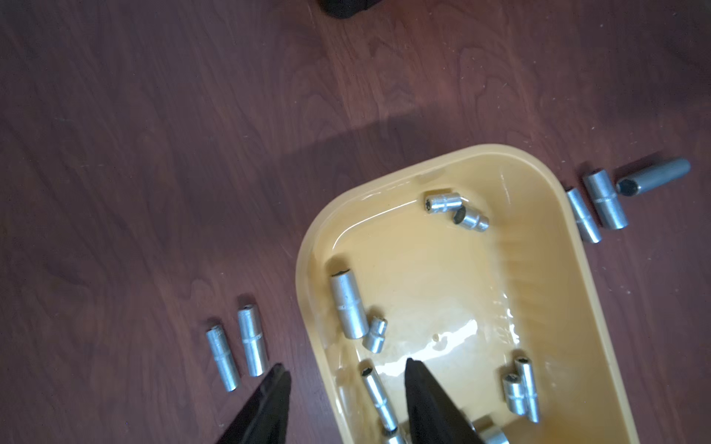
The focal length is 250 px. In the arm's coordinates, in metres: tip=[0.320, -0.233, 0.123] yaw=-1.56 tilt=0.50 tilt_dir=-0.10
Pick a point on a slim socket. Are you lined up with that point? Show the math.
Slim socket: at (378, 396)
Going straight down, the gripper lands at: (344, 300)
Gap right in the picture ≈ 0.026 m
Gap up in the picture ≈ -0.073 m
Picture right, in the arm's axes = (cos(yaw), sin(yaw)) = (cos(-1.56), sin(-1.56)) = (0.011, -1.000)
Picture up, in the arm's axes = (-sin(yaw), cos(yaw)) = (1.000, 0.011)
Move = gap right × picture right + gap up × picture up = 0.026 × (0.011, -1.000) + (-0.073) × (1.000, 0.011) = (-0.073, -0.027) m
Target = tip + move = (0.320, -0.233) + (-0.073, -0.027) = (0.247, -0.260) m
Distance to move = √((-0.073)² + (-0.027)²) = 0.078 m
Lined up (within 0.02 m)? 0.078 ≥ 0.02, so no
